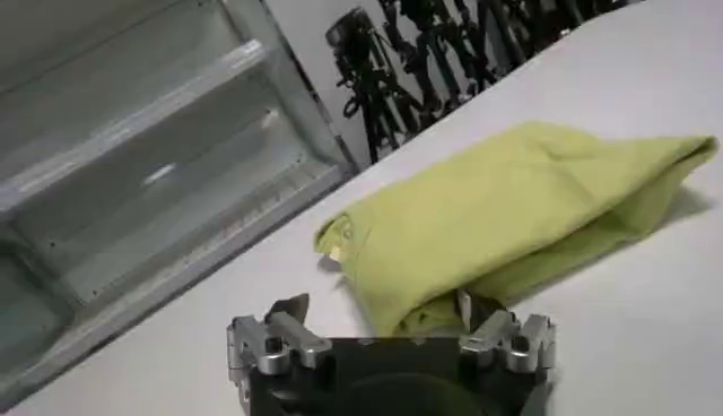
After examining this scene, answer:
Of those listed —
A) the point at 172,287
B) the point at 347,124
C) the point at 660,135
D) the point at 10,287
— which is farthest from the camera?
the point at 347,124

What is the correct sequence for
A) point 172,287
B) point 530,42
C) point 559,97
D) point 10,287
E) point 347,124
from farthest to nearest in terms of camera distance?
point 347,124
point 530,42
point 10,287
point 172,287
point 559,97

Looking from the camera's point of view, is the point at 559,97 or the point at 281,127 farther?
the point at 281,127

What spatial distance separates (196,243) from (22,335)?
1.686 ft

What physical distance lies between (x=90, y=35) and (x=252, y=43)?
1.970 ft

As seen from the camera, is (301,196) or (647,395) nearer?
(647,395)

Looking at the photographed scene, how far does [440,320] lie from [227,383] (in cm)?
17.7

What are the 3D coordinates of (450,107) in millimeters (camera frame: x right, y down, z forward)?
(286, -342, 1219)

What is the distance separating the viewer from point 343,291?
316 mm

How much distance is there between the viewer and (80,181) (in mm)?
1147

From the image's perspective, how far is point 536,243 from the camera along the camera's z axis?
0.683 ft

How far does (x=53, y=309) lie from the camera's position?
3.685ft

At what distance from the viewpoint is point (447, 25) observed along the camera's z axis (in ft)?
4.061

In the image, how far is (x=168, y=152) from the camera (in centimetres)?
121.1

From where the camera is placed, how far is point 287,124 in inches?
51.45

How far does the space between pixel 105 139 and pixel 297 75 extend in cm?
45.6

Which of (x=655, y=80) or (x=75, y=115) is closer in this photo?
(x=655, y=80)

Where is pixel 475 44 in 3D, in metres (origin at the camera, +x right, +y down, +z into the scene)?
(0.418, -0.625, 1.382)

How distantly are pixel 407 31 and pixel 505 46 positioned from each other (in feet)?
1.167

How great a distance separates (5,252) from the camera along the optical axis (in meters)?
1.078

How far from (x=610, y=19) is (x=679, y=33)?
0.239m

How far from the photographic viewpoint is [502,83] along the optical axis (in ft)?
2.033

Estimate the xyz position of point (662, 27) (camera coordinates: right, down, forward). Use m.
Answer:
(0.372, -0.229, 0.459)
